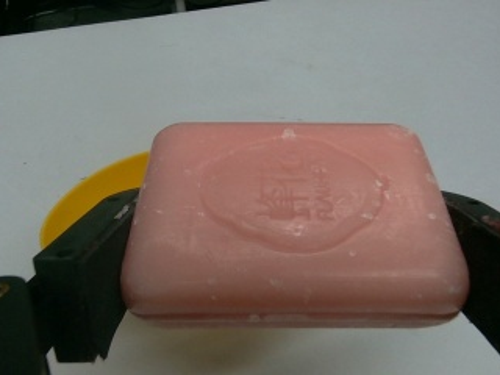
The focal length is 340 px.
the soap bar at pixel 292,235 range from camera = 6.7cm.
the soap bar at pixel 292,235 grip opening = 4.6cm.
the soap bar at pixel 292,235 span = 6.7cm.
